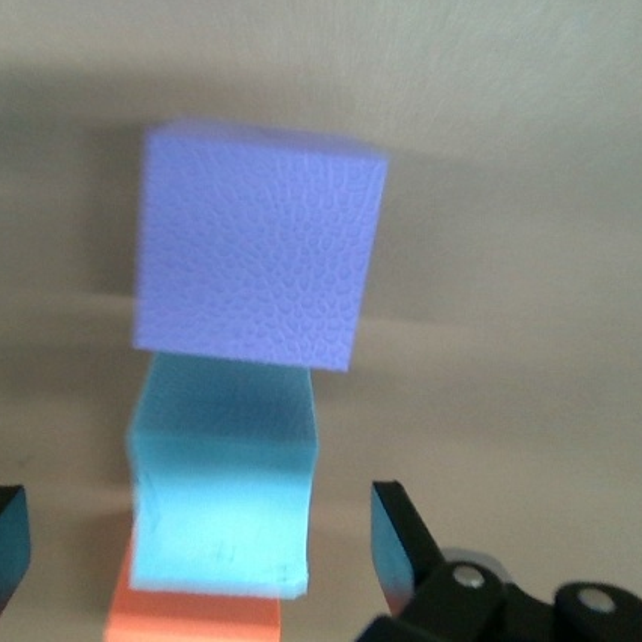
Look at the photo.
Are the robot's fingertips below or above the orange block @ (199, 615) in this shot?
above
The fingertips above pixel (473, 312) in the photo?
no
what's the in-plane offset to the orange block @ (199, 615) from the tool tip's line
3 mm to the left, then 66 mm down
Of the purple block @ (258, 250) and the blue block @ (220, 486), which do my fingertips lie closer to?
the blue block
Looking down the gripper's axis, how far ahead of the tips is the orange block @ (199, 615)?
40 mm
